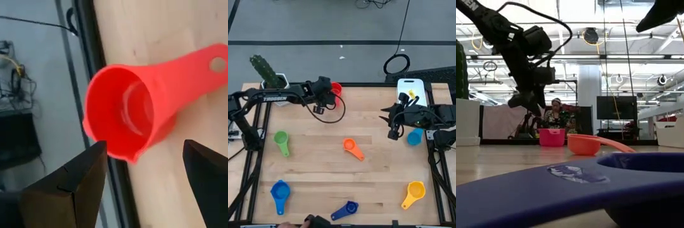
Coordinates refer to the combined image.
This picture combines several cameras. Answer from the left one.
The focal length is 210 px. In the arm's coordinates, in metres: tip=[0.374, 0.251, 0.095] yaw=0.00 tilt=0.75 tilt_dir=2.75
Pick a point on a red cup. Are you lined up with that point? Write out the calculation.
Red cup: at (140, 117)
Spot straight below the gripper: (210, 130)
Error right in the image ≈ -0.069 m
Error up in the image ≈ 0.008 m
Image right, in the arm's axes = (cos(yaw), sin(yaw)) = (cos(0.00), sin(0.00)) = (1.000, 0.000)
Image up, in the arm's axes = (-sin(yaw), cos(yaw)) = (0.000, 1.000)
Move = error right * image right + error up * image up = -0.069 * (1.000, 0.000) + 0.008 * (0.000, 1.000) = (-0.069, 0.008) m
New position = tip + move = (0.374, 0.251) + (-0.069, 0.008) = (0.305, 0.259) m
Distance to move = sqrt((-0.069)^2 + 0.008^2) = 0.069 m
Lined up (within 0.02 m)? 0.069 >= 0.02, so no
